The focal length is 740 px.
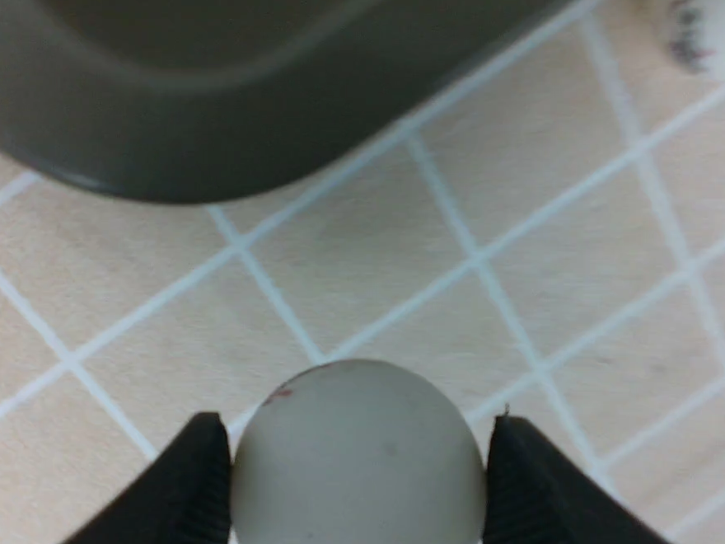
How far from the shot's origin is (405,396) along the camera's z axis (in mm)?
110

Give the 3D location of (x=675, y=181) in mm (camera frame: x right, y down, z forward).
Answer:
(79, -23, 191)

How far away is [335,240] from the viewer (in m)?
0.176

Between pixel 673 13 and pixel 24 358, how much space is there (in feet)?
0.540

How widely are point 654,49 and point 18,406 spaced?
0.170m

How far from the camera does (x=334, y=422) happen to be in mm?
105

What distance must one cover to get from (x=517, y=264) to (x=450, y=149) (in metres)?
0.035

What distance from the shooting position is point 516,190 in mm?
182

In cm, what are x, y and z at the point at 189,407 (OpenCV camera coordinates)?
(-4.2, 3.3, 18.0)

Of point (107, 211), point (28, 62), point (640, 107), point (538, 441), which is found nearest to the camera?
point (28, 62)

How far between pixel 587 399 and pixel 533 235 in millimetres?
51

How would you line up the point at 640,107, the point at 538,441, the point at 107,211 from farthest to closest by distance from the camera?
the point at 640,107 > the point at 107,211 > the point at 538,441

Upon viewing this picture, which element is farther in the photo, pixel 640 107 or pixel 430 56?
pixel 640 107

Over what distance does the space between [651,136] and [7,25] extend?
156 mm

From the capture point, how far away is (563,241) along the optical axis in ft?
0.620

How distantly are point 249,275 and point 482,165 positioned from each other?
6.1cm

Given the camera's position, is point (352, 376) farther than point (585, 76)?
No

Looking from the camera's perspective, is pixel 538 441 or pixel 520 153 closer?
pixel 538 441

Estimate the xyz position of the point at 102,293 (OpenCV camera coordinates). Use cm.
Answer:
(-5.9, 0.5, 16.7)

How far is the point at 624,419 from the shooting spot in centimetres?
21.0

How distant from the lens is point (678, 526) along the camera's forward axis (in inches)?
8.87

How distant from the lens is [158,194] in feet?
0.252

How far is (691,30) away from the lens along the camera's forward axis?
0.534 ft
